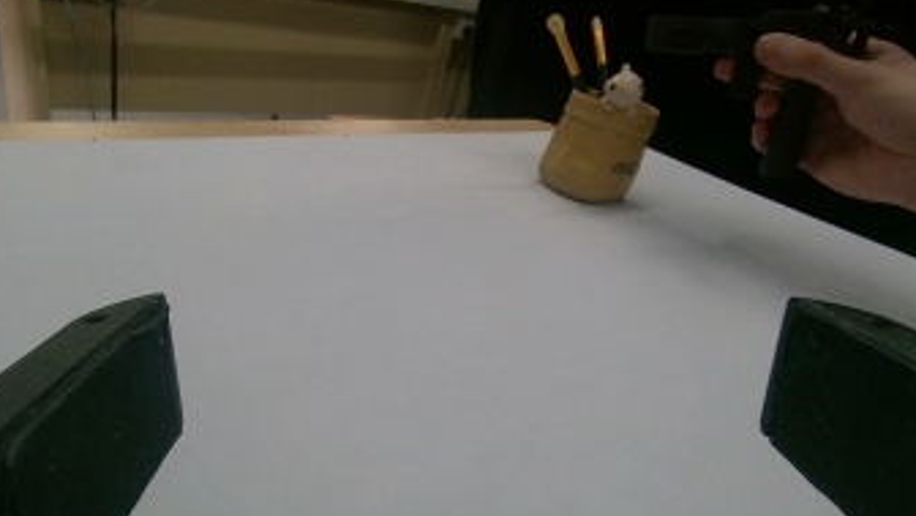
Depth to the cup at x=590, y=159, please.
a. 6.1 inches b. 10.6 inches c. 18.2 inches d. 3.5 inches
c

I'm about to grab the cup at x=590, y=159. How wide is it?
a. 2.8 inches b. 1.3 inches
a

